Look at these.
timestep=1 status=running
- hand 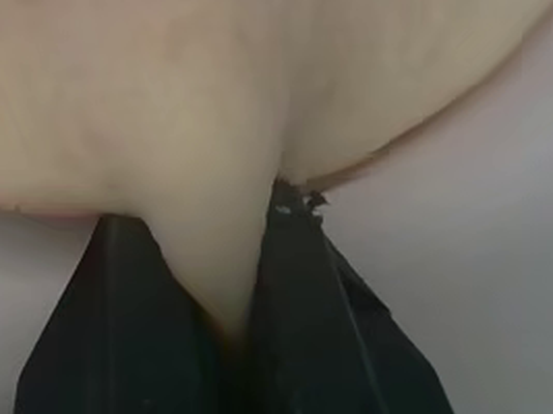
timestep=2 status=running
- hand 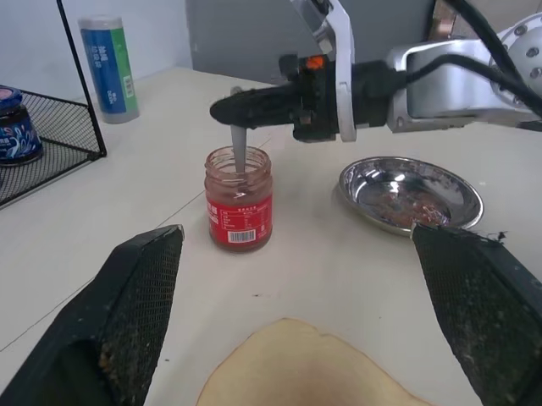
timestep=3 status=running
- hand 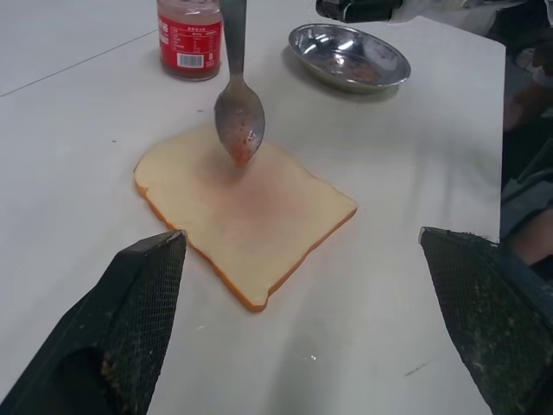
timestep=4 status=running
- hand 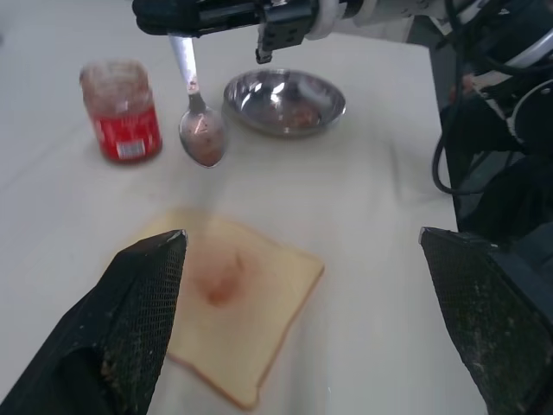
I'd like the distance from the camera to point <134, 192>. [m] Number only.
0.294

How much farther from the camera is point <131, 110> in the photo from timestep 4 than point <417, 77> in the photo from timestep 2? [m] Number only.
0.085

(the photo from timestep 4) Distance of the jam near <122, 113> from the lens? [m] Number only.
0.291

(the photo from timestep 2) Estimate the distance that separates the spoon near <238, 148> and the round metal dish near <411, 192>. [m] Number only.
0.209

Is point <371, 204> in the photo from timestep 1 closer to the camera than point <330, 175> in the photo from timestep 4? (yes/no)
yes

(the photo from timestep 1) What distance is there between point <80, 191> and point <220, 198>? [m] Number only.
0.014

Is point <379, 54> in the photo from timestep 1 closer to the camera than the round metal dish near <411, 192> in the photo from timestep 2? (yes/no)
yes

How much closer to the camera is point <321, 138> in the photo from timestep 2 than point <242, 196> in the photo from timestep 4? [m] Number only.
0.051

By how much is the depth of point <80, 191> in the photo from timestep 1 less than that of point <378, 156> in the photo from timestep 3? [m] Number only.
0.227

